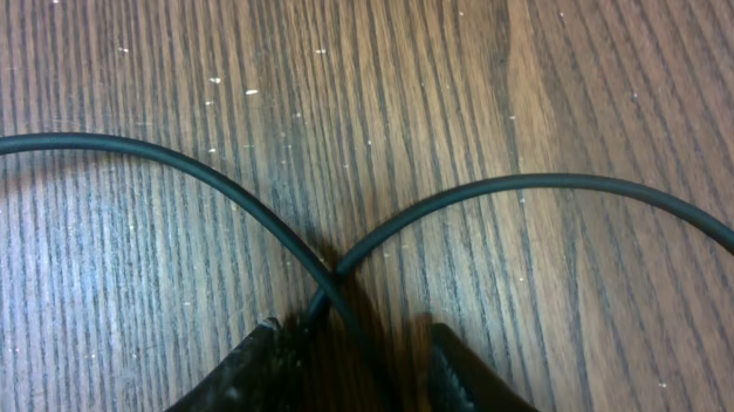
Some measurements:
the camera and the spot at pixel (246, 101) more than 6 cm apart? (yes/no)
yes
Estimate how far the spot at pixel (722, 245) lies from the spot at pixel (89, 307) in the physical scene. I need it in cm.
approximately 17.6 cm
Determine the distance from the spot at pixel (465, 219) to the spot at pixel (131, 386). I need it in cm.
approximately 9.8 cm
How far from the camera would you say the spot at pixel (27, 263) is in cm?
approximately 9.8 cm
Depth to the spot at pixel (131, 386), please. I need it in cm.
approximately 9.7 cm
